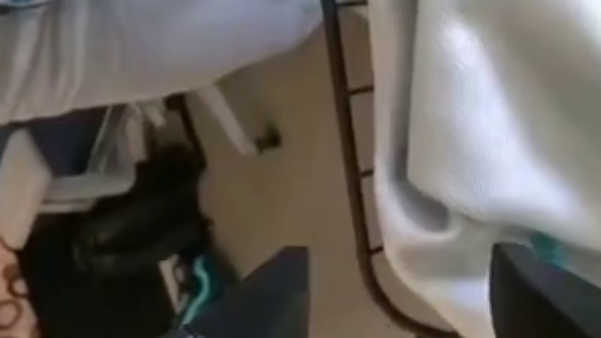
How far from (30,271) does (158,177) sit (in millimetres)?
407

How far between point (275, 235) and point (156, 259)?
363 millimetres

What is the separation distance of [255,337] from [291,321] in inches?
0.42

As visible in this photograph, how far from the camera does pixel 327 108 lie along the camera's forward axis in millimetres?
1492

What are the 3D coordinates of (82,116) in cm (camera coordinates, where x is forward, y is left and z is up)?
(127.0, 40.9, 10.0)

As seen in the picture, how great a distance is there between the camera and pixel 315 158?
1567mm

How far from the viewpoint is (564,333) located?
7.7 centimetres

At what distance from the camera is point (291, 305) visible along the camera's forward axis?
8.2cm

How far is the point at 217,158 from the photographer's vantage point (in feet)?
6.063

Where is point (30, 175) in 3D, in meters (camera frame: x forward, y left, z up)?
(1.168, 0.464, -0.012)

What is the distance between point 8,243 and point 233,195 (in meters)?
0.705

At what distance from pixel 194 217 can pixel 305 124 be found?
0.544m

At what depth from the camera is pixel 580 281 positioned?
0.087m

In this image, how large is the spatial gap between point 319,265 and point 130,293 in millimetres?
638

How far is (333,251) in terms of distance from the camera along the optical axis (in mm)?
1610

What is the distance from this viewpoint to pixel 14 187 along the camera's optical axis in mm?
1195

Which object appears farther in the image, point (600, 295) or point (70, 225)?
point (70, 225)

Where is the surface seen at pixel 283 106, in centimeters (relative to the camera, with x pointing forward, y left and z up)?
(159.7, 3.7, 15.3)

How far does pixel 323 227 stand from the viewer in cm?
161.2
